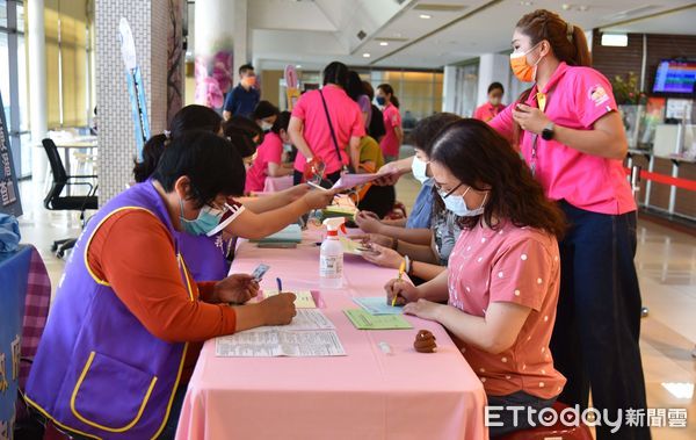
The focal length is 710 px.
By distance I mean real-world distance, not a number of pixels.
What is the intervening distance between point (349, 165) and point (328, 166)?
189 mm

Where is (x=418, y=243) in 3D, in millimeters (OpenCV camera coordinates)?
(308, 102, 3113)

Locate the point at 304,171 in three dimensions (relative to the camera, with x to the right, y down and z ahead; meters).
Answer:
(-0.30, -0.33, 4.85)

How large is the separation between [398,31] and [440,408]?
12.3 metres

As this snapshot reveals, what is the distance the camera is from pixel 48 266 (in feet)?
19.4

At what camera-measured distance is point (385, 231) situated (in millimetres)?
3117

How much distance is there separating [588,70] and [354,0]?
11357 millimetres

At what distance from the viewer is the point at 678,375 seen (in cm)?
374

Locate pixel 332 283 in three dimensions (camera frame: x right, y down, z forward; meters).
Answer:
(-0.05, 0.21, 2.29)

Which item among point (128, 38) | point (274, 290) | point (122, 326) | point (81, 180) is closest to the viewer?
point (122, 326)

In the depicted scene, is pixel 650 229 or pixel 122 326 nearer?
pixel 122 326

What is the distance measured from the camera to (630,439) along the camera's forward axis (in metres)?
2.33

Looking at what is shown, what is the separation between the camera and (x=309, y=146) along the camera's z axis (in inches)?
204

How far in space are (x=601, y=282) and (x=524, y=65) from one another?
78 cm

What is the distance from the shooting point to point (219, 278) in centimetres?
268

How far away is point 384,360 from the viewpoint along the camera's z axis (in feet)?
5.23

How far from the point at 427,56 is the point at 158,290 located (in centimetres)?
1875

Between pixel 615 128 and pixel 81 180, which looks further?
pixel 81 180

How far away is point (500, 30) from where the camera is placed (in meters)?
12.3

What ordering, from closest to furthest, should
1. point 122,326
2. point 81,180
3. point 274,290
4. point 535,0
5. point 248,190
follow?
point 122,326 < point 274,290 < point 248,190 < point 535,0 < point 81,180

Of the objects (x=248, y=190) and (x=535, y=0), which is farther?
(x=535, y=0)

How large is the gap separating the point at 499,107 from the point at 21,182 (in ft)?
24.9

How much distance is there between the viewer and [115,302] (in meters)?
1.71
